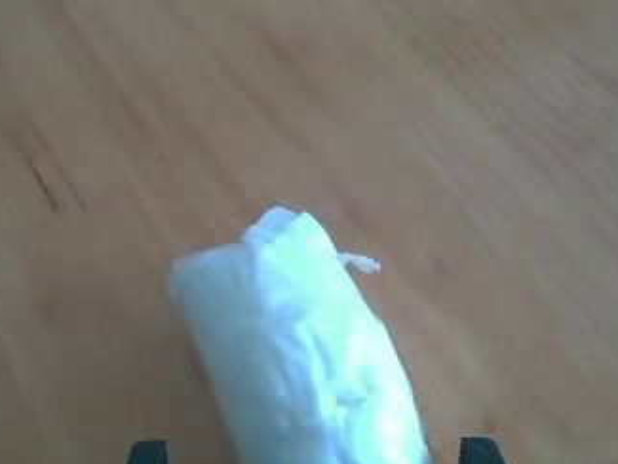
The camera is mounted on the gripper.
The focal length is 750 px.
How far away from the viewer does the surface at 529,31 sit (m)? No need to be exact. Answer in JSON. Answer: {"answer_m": 0.30}
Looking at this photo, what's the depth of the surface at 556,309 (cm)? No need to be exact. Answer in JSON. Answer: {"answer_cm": 23}
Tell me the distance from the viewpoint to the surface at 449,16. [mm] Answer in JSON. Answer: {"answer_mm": 300}
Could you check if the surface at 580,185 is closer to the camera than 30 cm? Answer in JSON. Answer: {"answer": true}
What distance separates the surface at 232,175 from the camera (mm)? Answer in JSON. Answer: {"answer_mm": 259}
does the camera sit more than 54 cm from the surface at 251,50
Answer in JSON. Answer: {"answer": false}
